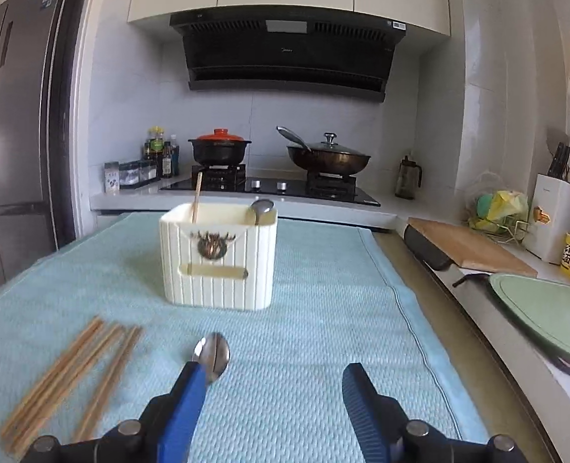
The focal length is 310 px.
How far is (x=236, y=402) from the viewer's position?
0.256 m

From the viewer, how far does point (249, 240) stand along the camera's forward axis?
39.1 centimetres

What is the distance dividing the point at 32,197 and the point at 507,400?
1416 mm

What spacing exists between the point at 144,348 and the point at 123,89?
1145mm

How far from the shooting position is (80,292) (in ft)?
1.394

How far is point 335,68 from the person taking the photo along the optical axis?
117.9 centimetres

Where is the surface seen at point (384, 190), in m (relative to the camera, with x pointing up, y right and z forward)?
(0.210, 0.482, 1.441)

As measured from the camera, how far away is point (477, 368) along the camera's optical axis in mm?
320

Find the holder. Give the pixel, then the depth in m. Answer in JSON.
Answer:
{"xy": [217, 265], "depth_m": 0.400}

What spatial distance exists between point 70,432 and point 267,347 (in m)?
0.243

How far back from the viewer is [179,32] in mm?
1039

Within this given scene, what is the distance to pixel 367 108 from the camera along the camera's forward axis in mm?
1349

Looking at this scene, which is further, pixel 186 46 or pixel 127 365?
pixel 186 46

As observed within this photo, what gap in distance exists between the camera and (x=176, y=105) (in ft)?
4.542

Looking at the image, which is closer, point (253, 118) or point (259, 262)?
point (259, 262)

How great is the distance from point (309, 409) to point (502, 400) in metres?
0.245

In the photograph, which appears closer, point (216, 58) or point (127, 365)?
point (127, 365)

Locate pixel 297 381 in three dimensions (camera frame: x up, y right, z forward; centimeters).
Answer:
(-15.6, 1.4, 29.4)
